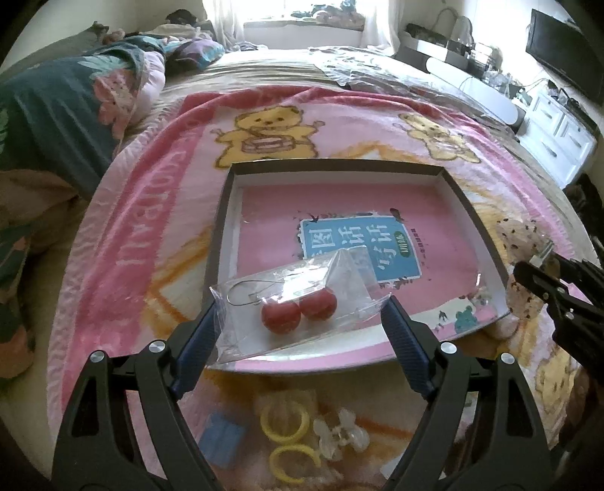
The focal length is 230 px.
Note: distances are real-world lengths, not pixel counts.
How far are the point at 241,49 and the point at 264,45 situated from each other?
277 millimetres

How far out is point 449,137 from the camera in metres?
0.435

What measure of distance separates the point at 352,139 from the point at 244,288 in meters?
0.349

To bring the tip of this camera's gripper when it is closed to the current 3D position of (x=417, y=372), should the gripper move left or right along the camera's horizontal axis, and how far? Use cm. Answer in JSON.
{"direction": "right", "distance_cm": 4.1}

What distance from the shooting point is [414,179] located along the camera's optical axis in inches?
11.70

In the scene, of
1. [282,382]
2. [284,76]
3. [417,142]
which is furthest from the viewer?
[284,76]

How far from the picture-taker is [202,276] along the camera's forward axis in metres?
0.216

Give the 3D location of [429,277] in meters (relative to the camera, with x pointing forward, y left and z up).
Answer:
(0.219, -0.137, -0.039)

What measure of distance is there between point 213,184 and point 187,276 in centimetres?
13.9

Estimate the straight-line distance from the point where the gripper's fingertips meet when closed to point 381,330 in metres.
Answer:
0.102

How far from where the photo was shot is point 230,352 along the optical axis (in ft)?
0.355

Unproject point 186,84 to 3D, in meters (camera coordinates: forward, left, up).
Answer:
(0.656, 0.436, 0.592)

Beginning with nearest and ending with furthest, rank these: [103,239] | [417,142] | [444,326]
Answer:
[444,326] < [103,239] < [417,142]

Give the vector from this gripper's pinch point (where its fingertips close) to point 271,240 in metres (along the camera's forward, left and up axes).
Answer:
(0.112, 0.030, 0.035)

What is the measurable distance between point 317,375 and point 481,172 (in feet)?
1.573

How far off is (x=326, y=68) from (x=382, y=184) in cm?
72.8

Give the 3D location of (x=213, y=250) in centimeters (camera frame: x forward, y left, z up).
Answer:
(19.2, 7.7, -0.8)

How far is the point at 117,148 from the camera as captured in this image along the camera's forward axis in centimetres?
28.6

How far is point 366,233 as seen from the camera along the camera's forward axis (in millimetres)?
247

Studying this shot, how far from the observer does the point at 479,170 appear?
36.2cm

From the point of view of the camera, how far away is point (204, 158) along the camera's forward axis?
33.2cm

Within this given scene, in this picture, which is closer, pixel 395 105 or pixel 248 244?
pixel 248 244

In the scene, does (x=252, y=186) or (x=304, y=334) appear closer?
(x=304, y=334)

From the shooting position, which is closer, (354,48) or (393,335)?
(393,335)

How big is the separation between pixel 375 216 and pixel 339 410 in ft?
0.684

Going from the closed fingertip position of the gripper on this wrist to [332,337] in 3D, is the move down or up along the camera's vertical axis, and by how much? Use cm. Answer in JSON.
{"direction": "down", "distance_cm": 4.8}

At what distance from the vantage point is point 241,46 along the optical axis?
5.205 feet
